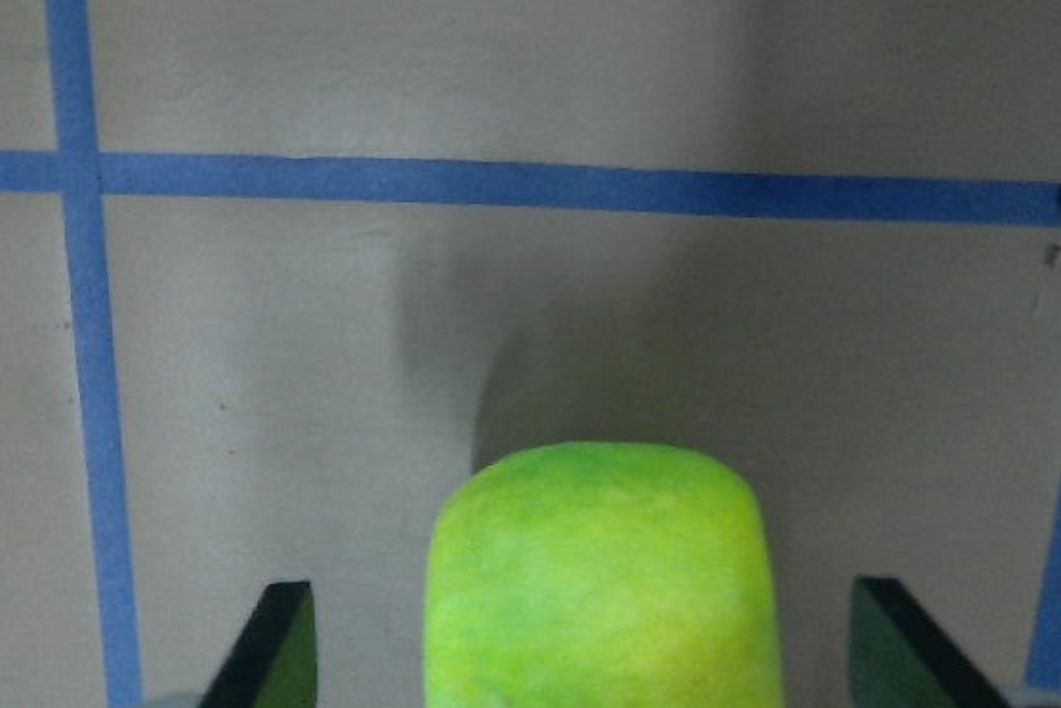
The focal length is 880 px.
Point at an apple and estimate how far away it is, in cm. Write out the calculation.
Pixel: (600, 590)
Edges: (428, 585), (771, 585)
Apparent size = 771 - 428 = 343 px
Physical size ≈ 6.6 cm
Depth = focal length × physical size / apparent size = 880 × 6.6 / 343 = 16.9 cm
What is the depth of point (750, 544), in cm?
17.1
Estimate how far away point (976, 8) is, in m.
0.187
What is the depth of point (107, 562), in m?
0.232
